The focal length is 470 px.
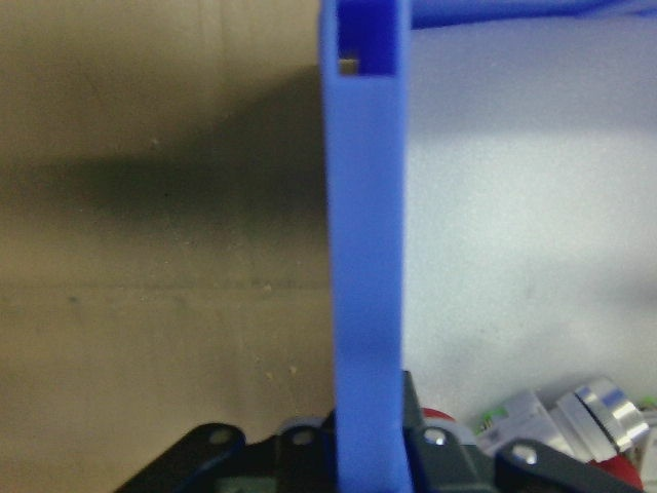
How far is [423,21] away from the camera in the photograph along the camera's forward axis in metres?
0.200

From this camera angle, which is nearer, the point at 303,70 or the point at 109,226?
the point at 303,70

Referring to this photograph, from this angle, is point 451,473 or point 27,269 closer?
point 451,473

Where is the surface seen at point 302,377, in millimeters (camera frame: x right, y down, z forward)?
(-17, 72, 262)

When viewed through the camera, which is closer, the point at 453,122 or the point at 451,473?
the point at 451,473

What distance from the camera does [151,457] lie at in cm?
28.2

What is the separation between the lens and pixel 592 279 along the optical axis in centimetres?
23.6

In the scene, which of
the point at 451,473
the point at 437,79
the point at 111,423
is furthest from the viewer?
the point at 111,423

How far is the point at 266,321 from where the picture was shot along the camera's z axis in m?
0.254

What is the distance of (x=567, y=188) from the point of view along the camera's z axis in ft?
0.733

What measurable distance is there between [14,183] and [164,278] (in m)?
0.087

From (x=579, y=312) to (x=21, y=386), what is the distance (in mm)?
310

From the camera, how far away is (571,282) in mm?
237

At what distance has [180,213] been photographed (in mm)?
239

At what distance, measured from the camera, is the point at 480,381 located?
9.85 inches

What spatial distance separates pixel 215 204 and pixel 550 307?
177mm

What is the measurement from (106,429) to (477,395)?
21.3cm

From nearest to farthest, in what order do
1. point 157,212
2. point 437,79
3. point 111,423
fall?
point 437,79
point 157,212
point 111,423

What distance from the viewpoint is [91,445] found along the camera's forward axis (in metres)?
0.282

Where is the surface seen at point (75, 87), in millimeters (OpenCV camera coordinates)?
(-122, -75, 224)

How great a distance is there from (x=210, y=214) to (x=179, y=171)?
0.085ft

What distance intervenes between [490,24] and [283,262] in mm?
145

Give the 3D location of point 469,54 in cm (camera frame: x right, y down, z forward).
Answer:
(6.0, -8.4, 20.8)
